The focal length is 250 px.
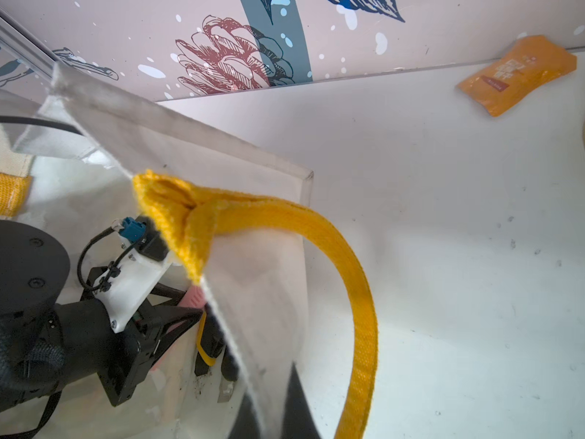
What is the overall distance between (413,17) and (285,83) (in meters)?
0.223

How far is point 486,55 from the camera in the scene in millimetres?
365

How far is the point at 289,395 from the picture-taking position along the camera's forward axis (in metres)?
0.070

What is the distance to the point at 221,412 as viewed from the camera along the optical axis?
0.931 ft

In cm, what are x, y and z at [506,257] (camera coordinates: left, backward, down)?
(-20.7, -26.1, 3.5)

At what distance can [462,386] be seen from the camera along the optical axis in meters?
0.237

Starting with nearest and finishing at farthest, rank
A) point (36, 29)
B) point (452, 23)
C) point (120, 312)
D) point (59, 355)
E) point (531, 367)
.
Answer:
1. point (59, 355)
2. point (120, 312)
3. point (531, 367)
4. point (452, 23)
5. point (36, 29)

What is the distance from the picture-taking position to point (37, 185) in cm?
20.9

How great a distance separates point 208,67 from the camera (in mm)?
501

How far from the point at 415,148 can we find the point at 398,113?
58mm

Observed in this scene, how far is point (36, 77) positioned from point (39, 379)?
28.91 inches

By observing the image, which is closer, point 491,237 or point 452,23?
point 491,237

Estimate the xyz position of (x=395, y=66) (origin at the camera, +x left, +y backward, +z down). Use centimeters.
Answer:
(-16.1, -40.7, -22.7)

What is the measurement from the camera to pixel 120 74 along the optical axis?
1.867ft

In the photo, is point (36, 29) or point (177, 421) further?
point (36, 29)

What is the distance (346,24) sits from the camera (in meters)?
0.382

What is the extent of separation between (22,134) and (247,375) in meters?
0.184
